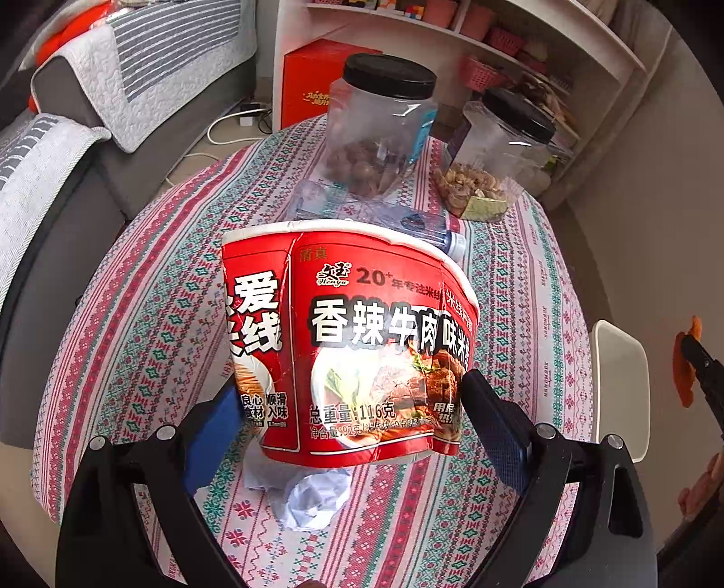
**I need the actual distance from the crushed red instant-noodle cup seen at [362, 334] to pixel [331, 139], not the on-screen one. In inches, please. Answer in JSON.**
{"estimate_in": 10.6}

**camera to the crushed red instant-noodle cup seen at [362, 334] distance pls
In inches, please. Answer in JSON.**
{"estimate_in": 3.6}

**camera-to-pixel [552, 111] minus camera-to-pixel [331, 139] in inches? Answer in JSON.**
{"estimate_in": 10.6}

